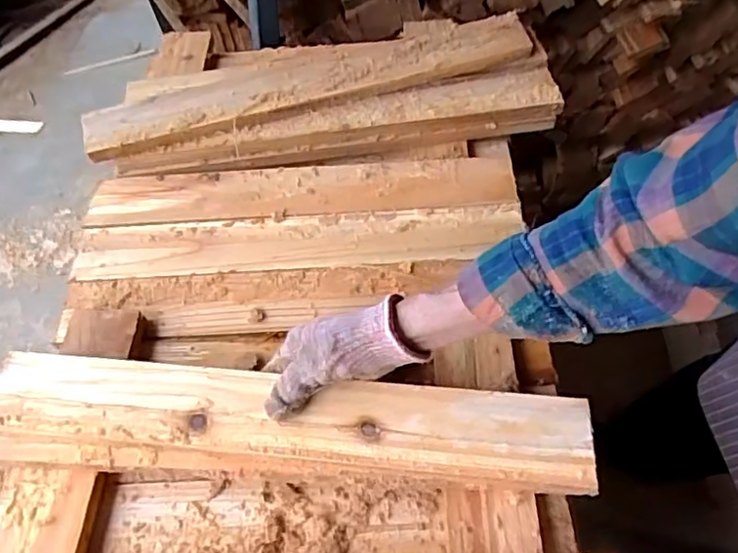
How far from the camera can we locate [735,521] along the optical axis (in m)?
0.97

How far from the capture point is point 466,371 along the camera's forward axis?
1.839 feet

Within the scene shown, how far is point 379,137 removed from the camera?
0.75m

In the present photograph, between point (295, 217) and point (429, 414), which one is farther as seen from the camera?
point (295, 217)

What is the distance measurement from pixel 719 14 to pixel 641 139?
32.9 cm

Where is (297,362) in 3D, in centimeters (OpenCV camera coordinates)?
(-5.8, 6.9, 48.8)

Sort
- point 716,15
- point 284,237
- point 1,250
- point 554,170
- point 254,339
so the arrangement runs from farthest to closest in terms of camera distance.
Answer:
point 1,250
point 554,170
point 716,15
point 284,237
point 254,339

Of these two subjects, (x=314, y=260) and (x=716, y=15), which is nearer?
(x=314, y=260)

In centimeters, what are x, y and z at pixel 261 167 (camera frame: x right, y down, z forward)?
(-13.5, -13.7, 76.3)

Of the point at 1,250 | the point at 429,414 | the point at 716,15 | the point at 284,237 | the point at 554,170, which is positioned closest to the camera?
the point at 429,414

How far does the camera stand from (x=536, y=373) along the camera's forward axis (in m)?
0.56

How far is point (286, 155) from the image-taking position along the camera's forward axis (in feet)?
2.49

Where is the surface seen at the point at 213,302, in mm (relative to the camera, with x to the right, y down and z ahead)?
(-165, 28, 646)

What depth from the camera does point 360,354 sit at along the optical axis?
479mm

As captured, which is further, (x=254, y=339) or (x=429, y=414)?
(x=254, y=339)

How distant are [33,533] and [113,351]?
17.6 cm

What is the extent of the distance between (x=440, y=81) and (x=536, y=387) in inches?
16.27

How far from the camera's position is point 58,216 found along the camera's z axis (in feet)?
8.66

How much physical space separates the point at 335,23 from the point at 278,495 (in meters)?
0.95

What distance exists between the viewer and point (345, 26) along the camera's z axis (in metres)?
1.19

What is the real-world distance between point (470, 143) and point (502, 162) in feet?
0.24

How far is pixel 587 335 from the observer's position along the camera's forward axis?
0.42m

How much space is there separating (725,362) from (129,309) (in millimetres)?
622
